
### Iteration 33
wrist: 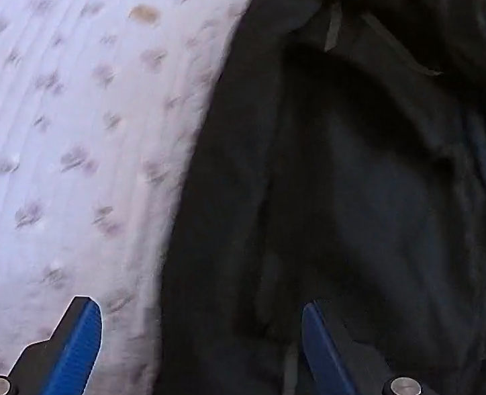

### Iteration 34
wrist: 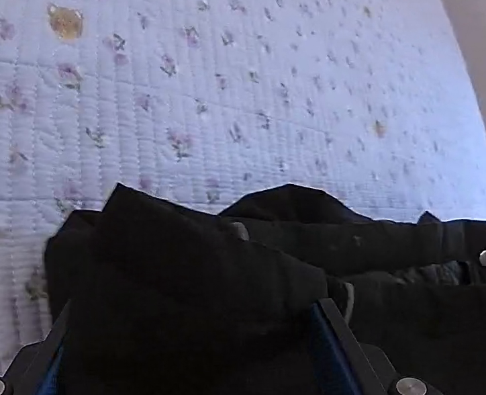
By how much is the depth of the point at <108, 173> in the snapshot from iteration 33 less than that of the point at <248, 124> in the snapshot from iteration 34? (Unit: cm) 6.0 centimeters
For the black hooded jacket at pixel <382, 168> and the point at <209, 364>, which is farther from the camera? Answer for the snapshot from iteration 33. the black hooded jacket at pixel <382, 168>

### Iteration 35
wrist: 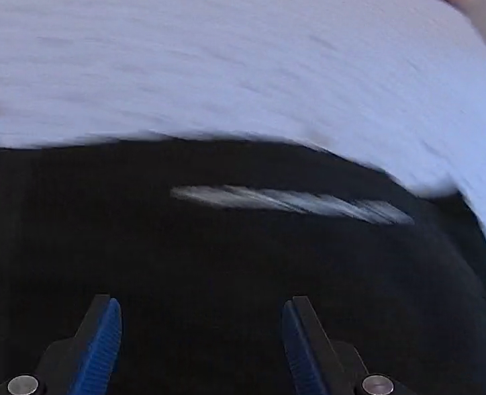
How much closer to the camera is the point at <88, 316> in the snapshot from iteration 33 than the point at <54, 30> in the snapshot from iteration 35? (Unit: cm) 29.1 centimeters
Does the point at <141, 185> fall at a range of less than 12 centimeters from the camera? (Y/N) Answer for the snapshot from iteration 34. N

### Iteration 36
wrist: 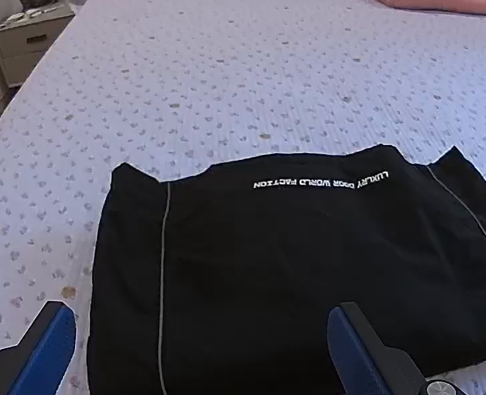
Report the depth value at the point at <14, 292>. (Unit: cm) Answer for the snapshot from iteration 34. 15.2 centimeters
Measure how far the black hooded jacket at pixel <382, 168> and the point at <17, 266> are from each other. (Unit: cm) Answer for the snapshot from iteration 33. 22.5 centimeters
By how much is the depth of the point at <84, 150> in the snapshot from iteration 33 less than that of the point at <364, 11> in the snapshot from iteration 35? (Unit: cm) 54.2 centimeters
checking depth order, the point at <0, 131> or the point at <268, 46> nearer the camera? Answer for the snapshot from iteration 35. the point at <0, 131>
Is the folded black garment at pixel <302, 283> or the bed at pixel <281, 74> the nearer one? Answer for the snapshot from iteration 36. the folded black garment
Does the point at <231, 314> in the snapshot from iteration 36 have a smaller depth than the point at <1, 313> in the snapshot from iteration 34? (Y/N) N
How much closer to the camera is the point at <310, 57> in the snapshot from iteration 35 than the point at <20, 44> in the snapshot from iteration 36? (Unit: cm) 119.3 centimeters
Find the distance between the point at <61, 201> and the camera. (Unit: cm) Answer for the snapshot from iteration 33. 21.1 centimeters
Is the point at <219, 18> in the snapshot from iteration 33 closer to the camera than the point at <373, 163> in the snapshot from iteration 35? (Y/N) Y
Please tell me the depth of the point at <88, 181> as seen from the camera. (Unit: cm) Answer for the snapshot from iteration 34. 19.0 centimeters
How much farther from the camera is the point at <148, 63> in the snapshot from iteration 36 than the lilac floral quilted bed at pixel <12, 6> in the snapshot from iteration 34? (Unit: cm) 82.0 centimeters
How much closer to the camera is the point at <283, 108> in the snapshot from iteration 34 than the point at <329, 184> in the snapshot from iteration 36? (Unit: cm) 18.4 centimeters
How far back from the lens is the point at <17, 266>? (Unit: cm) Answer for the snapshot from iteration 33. 19.2 centimeters
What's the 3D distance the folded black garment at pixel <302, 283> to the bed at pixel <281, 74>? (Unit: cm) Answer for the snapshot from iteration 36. 63.4 centimeters
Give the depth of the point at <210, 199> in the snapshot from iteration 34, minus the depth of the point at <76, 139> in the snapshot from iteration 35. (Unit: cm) -9.4 centimeters
